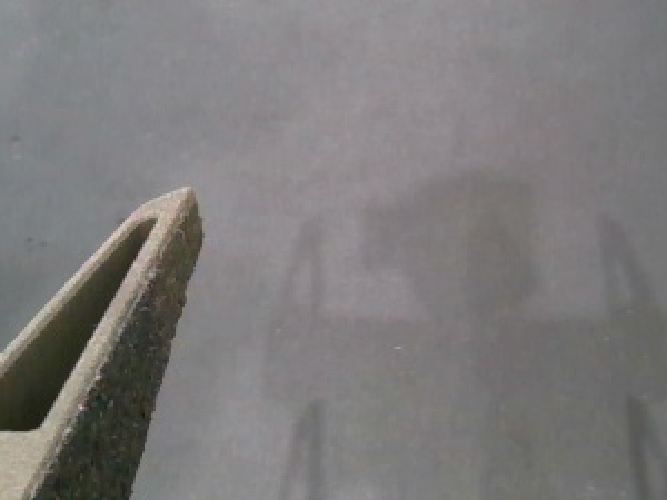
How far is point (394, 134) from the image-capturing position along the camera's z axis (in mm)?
264

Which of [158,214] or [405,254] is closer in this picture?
[158,214]

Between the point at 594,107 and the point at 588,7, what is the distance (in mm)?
47

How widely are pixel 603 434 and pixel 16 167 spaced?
0.227 metres

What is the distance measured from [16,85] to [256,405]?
16.3 centimetres

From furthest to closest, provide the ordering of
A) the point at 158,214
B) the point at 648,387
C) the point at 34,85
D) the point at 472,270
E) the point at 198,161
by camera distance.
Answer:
the point at 34,85 → the point at 198,161 → the point at 472,270 → the point at 648,387 → the point at 158,214

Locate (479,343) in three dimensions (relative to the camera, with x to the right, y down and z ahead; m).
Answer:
(0.047, 0.030, 0.231)

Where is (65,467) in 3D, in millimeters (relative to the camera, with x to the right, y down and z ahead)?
(-28, 23, 79)

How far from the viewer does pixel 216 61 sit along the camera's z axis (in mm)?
287

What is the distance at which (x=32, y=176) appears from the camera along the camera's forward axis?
278 millimetres

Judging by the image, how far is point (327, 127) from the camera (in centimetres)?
26.9

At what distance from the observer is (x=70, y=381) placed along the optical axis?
0.282ft

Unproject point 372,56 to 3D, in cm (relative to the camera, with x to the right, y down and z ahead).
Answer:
(1.6, -7.5, 27.8)

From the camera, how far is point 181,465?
22.9cm

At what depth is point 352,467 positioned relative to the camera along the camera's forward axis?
0.222 m

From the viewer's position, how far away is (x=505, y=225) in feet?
0.802

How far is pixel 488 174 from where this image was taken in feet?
0.829

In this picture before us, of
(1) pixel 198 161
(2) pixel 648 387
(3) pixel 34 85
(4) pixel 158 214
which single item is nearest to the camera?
(4) pixel 158 214

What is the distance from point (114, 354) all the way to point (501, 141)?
7.65 inches

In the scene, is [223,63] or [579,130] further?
[223,63]

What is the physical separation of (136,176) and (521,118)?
0.467 feet

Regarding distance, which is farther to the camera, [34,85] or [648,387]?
[34,85]

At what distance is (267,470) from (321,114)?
0.419 feet
